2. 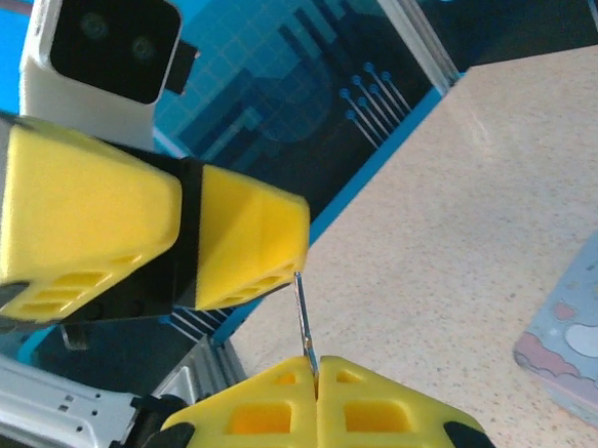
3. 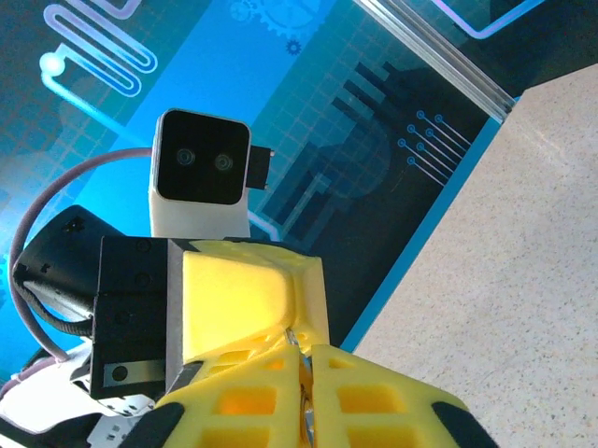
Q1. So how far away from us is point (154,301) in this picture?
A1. 15.8 cm from the camera.

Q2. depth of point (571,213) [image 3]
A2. Close to 45.5 cm.

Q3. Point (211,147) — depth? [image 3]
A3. Roughly 17.8 cm from the viewpoint.

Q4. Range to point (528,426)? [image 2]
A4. Somewhere near 31.0 cm.

